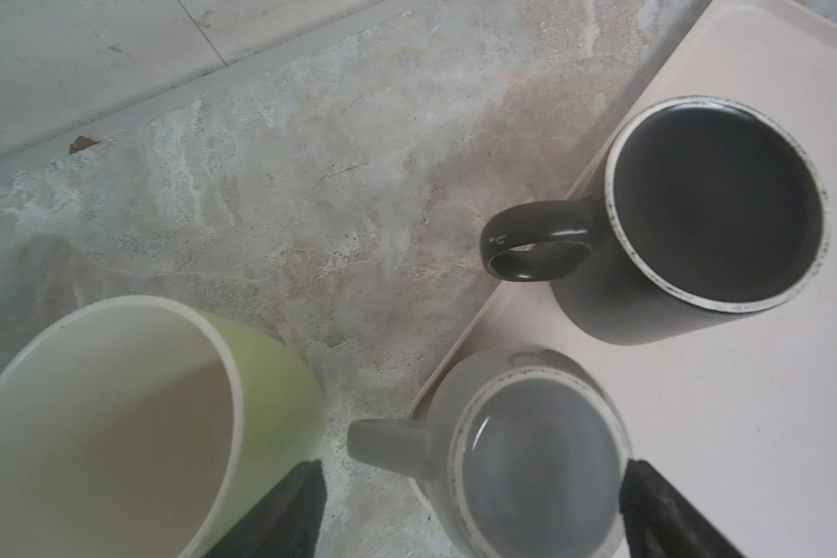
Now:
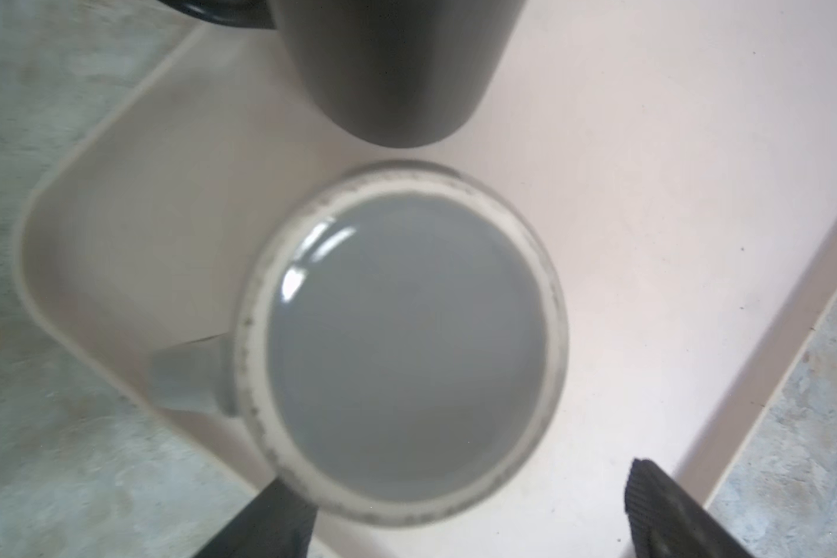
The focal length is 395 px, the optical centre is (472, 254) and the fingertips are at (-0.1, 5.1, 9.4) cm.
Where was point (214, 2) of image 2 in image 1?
[529, 267]
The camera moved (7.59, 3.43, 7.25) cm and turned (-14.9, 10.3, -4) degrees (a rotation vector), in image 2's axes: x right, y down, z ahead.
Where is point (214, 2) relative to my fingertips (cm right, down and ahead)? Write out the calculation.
Match in image 1: (529, 267)
Lens distortion: small
Without the rotation = (529, 267) rotated by (14.9, -10.3, 4) degrees = (460, 164)
Disparity in x = 460 - 214 = 246 px
Pixels from centre = 460 - 472 = -12 px
Depth = (focal length * move right - pixels from centre * move ahead) / disparity = (395 * 7.59 - (-12) * 7.25) / 246 = (2998.05 - (-87)) / 246 = 3085.05 / 246 = 12.5 cm
Right of the camera ≈ -8.1 cm
Down from the camera ≈ -7.5 cm
Offset = (right, down, depth) - fingertips = (-8.1, -7.5, 12.5) - (-0.1, 5.1, 9.4) = (-8.0, -12.6, 3.1) cm
Between the fingers? no
